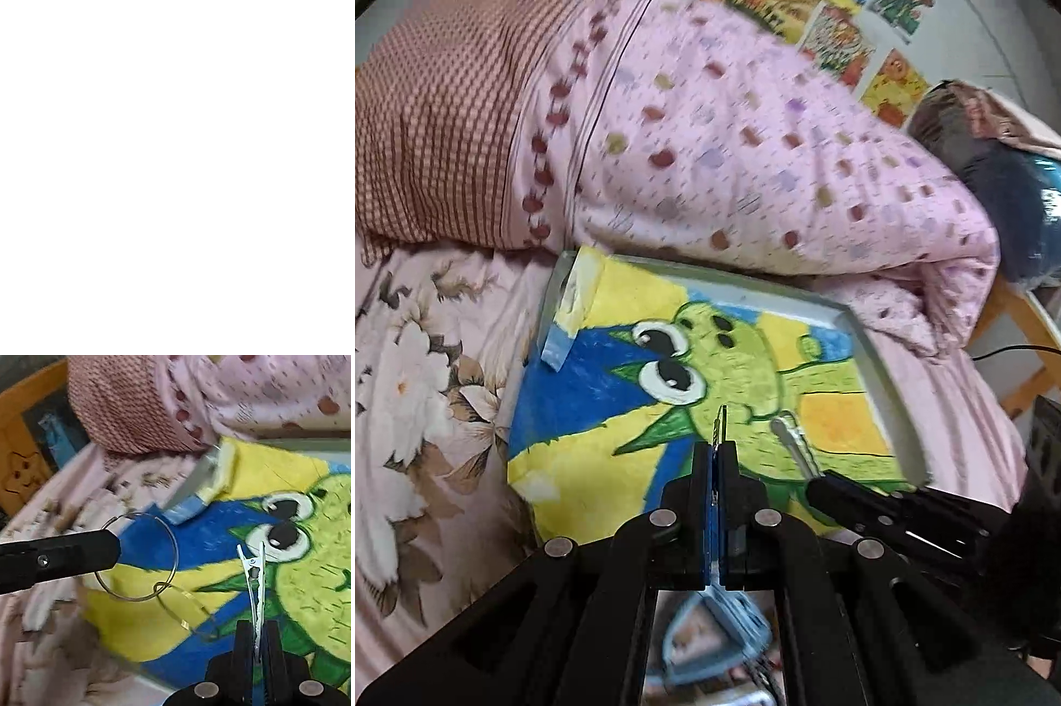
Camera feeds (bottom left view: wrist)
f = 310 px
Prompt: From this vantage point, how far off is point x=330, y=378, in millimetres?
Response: Depth: 210 mm.

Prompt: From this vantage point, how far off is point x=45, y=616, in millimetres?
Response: Depth: 292 mm.

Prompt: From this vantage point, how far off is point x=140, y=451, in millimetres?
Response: Depth: 460 mm.

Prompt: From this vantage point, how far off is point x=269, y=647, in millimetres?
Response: Depth: 94 mm.

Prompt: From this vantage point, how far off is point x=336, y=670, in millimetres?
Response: Depth: 146 mm.

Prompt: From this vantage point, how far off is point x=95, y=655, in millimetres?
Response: Depth: 238 mm.

